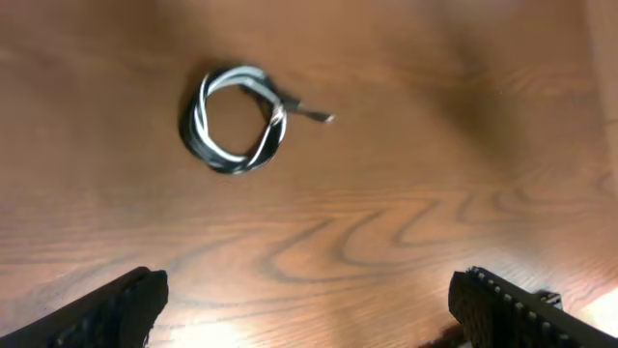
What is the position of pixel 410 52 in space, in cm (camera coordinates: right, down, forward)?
(16.0, -19.5, 50.1)

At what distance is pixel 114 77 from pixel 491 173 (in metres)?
0.58

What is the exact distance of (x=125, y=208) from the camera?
30.1cm

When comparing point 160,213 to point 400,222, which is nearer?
point 160,213

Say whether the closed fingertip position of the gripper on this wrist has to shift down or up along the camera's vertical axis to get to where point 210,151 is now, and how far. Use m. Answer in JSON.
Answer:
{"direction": "up", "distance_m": 0.058}

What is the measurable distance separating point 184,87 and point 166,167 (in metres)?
0.09

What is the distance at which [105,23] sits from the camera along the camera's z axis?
311 millimetres

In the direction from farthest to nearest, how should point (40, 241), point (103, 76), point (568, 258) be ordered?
point (568, 258) > point (103, 76) > point (40, 241)

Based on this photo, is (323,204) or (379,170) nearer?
(323,204)

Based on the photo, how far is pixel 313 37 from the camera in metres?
0.42

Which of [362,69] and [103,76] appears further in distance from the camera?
[362,69]

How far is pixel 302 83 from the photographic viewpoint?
1.329 feet

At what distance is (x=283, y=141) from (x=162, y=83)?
0.478ft

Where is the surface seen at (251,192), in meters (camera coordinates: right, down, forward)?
(-0.068, 0.021, 0.359)

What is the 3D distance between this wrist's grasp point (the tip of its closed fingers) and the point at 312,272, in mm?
298

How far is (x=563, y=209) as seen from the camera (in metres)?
0.65

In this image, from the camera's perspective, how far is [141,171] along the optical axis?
311 millimetres

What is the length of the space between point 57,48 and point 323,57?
290 millimetres

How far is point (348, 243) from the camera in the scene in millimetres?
408

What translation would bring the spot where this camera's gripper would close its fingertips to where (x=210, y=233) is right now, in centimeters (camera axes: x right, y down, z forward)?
(-10.7, 2.9, 23.8)

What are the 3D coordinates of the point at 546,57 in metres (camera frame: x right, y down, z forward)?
(0.525, -0.261, 0.694)

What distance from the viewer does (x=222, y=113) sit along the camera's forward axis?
0.35 m

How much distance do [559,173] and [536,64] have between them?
24.0cm

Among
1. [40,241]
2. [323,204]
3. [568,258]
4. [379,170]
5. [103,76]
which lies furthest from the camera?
[568,258]

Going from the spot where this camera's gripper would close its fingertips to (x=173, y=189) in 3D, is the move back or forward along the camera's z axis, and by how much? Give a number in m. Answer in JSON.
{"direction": "forward", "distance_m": 0.227}

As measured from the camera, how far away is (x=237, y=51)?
37.0 centimetres

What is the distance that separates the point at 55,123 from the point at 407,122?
43.1cm
